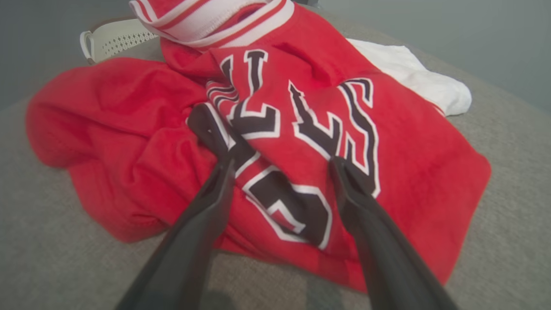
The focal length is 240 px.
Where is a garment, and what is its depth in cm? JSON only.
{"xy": [403, 165], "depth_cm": 11.6}
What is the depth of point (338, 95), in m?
0.12
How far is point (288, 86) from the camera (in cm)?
12.1
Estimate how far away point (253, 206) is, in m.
0.10
